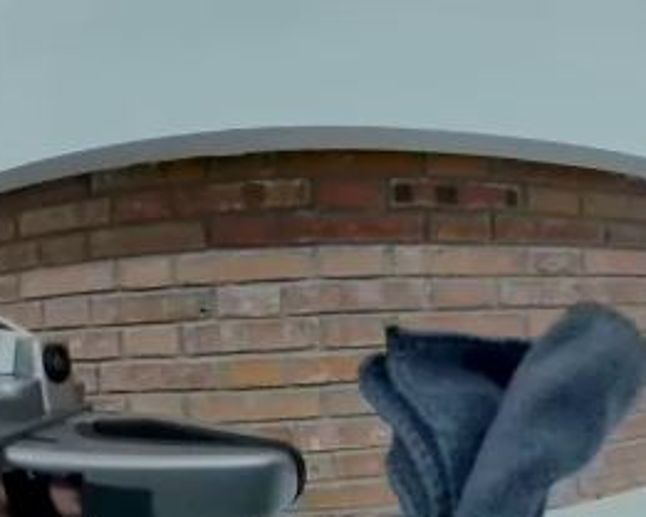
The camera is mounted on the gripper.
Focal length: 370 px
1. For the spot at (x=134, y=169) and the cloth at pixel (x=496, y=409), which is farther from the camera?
spot at (x=134, y=169)
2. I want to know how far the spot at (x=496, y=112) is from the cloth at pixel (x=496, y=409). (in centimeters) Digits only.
50.8
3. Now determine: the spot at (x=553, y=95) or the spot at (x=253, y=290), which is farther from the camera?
spot at (x=253, y=290)
